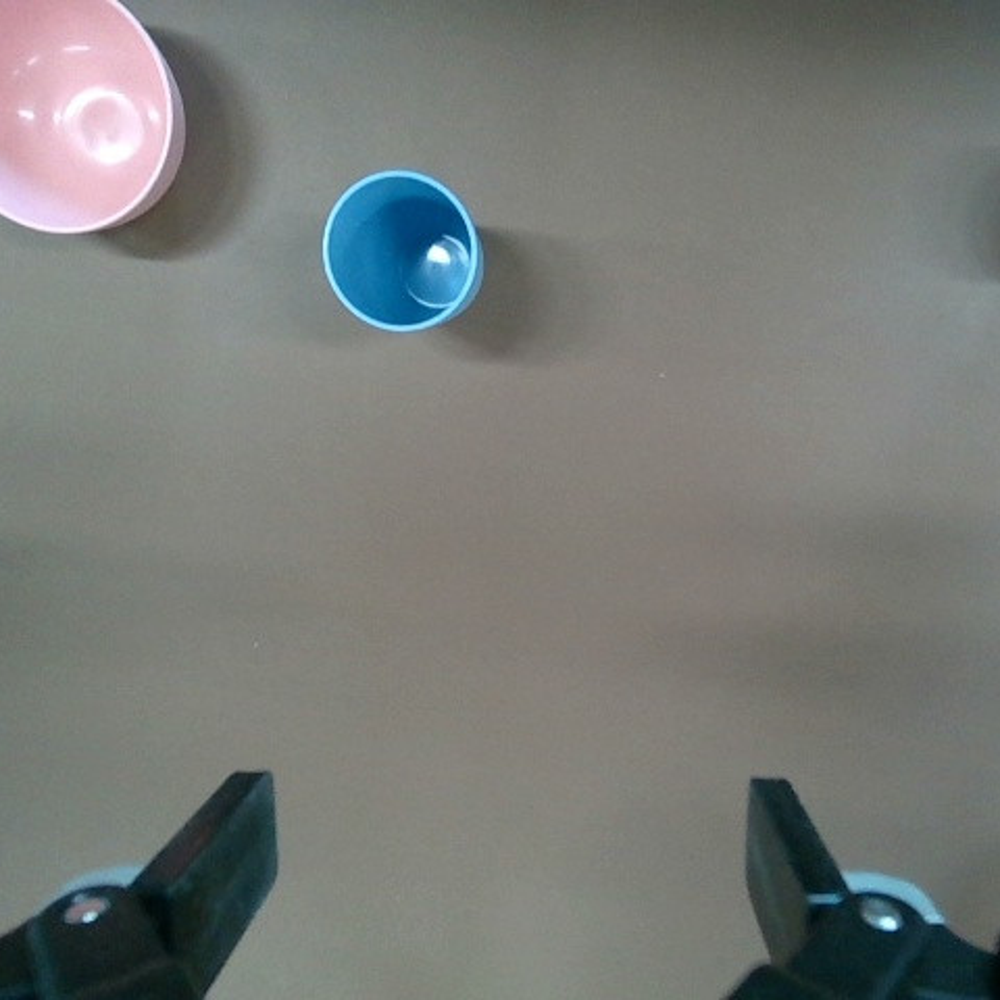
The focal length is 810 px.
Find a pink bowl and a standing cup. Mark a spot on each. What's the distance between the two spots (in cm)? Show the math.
Pink bowl: at (57, 111), depth: about 48.1 cm
Standing cup: at (403, 248), depth: about 50.0 cm
Offset across the image: about 21.9 cm
Depth offset = 50.0 - 48.1 = 1.9 cm
Straight-line distance = sqrt(offset across the image^2 + depth offset^2) = sqrt(21.9^2 + 1.9^2) = 22.0 cm
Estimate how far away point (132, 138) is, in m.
0.484
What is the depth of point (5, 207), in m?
0.457
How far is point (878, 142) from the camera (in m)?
0.489
